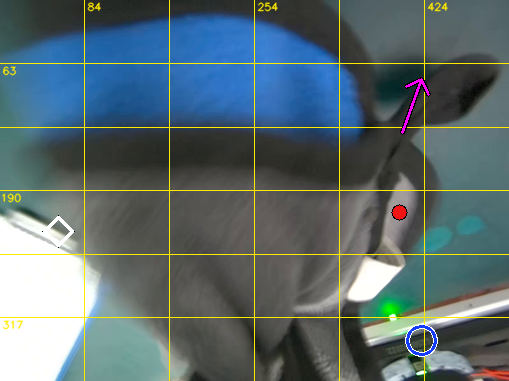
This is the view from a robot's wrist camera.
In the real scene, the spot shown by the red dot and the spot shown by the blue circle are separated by 5.4 inches, point to point.
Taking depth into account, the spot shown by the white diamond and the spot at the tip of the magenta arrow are 7.6 inches apart.
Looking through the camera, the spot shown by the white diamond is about 4.7 inches away.
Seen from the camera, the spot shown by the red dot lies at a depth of 4.2 inches.
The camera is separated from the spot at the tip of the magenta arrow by 3.3 inches.
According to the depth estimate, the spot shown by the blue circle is 6.9 inches from the camera.
